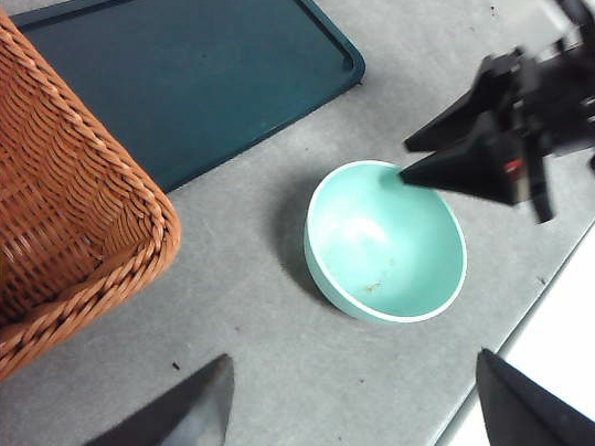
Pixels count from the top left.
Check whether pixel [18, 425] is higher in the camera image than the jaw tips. no
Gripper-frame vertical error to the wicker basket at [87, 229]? 0.025 meters down
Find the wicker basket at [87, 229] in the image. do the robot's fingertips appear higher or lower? lower
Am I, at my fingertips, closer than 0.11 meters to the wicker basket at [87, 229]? no
